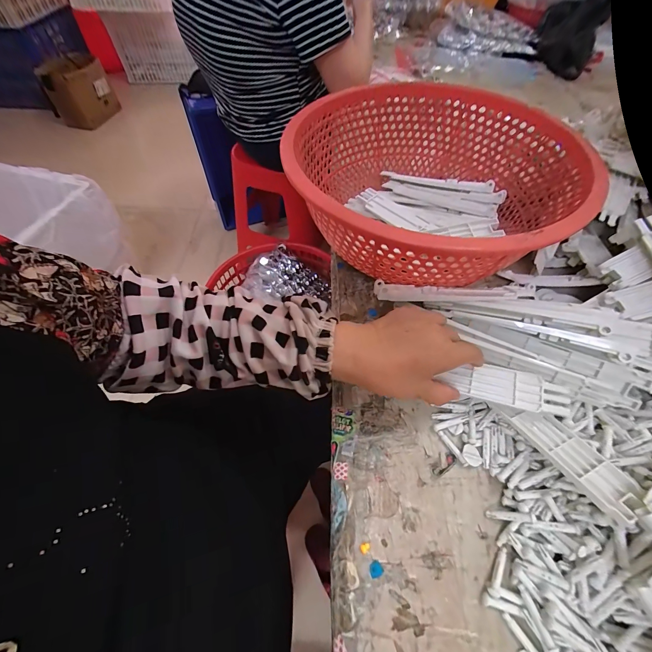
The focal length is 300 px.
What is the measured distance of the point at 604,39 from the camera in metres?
1.153

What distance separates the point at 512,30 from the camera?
1.181m

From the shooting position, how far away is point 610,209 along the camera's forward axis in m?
0.388

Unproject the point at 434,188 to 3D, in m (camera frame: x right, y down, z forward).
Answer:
(0.187, -0.239, 0.521)

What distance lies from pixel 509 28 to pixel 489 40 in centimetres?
8.2

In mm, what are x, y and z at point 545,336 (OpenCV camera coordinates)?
(233, 12, 319)

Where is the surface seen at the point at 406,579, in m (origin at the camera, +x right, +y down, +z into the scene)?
(0.068, 0.213, 0.253)

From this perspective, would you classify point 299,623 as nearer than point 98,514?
No

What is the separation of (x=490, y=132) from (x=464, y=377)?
0.440 meters

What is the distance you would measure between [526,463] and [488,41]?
5.290ft

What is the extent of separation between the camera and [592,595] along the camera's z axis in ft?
0.771

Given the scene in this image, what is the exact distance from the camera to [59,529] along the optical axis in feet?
0.512

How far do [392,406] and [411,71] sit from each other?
1.156 meters

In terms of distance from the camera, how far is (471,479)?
29.9cm

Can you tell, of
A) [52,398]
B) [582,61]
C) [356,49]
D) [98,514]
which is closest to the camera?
[98,514]

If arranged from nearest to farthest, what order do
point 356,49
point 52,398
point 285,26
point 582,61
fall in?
point 52,398 → point 285,26 → point 356,49 → point 582,61

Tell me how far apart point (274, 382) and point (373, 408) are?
123mm

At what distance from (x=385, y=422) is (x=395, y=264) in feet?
0.578

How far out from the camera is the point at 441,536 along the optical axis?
0.270 m

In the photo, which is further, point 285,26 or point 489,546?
point 285,26

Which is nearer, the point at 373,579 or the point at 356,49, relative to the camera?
the point at 373,579

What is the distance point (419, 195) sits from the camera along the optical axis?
1.709 ft

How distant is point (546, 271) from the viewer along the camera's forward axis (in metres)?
0.467
